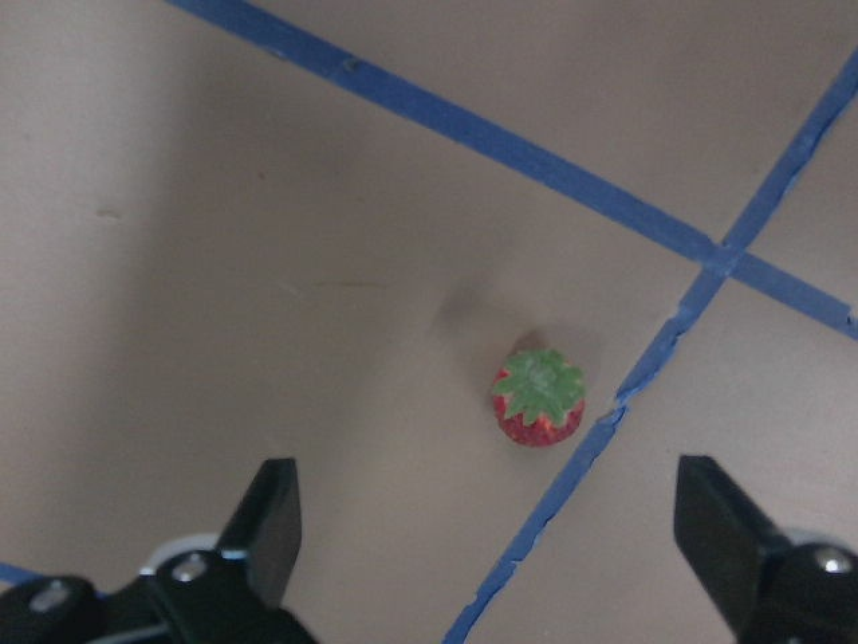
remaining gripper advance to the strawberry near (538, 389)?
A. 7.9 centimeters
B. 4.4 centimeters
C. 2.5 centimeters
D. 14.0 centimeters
B.
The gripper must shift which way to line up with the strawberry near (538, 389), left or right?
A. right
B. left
A.
